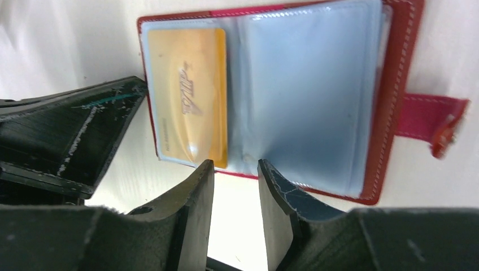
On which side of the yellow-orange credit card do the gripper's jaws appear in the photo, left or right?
Right.
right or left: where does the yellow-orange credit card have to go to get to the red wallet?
Right.
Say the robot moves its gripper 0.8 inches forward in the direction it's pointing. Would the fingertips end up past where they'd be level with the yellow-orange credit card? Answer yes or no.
No.
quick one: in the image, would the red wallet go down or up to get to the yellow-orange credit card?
Up.
